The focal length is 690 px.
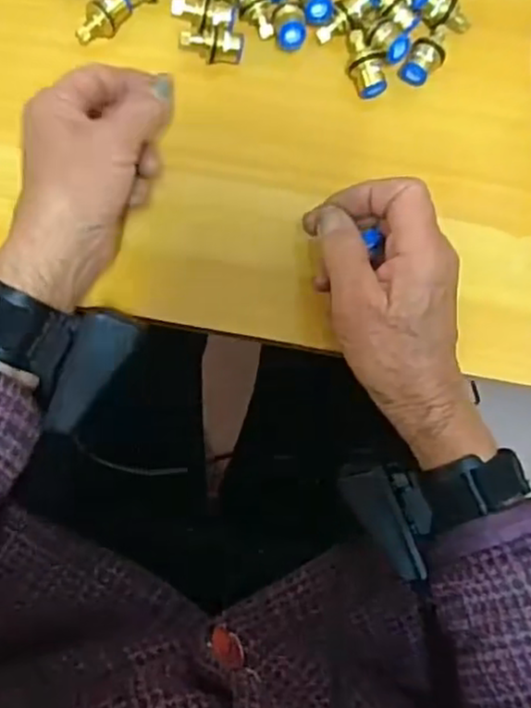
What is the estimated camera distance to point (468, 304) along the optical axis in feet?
1.56

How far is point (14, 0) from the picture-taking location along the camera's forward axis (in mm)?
439

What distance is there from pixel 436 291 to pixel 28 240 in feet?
0.67

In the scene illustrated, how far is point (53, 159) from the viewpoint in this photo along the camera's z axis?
1.122 ft

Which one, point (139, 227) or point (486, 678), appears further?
point (139, 227)

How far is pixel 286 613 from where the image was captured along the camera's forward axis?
0.40 m

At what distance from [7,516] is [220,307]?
0.18 metres

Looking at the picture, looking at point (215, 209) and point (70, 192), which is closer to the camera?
point (70, 192)

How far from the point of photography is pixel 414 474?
0.38 metres

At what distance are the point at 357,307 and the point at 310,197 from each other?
10.5 centimetres

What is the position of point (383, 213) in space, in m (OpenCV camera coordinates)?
(0.062, -0.075, 0.378)

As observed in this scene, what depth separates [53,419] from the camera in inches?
13.92

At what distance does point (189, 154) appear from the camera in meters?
0.43

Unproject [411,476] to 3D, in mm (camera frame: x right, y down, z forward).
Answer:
(78, 67, 383)

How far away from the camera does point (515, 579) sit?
0.34 meters

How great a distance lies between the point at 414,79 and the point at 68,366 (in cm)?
27.7

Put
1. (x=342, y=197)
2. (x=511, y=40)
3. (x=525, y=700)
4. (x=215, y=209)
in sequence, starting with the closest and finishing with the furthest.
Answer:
(x=525, y=700)
(x=342, y=197)
(x=215, y=209)
(x=511, y=40)

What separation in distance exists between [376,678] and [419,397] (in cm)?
16.9

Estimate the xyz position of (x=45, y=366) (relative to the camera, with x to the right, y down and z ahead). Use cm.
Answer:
(-11.4, 0.7, 34.9)

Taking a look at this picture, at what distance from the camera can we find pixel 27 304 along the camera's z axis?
1.097ft

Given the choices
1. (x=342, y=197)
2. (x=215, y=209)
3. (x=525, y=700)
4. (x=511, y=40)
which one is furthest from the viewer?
(x=511, y=40)

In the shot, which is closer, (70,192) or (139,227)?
(70,192)

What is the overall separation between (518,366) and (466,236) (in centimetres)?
9.3
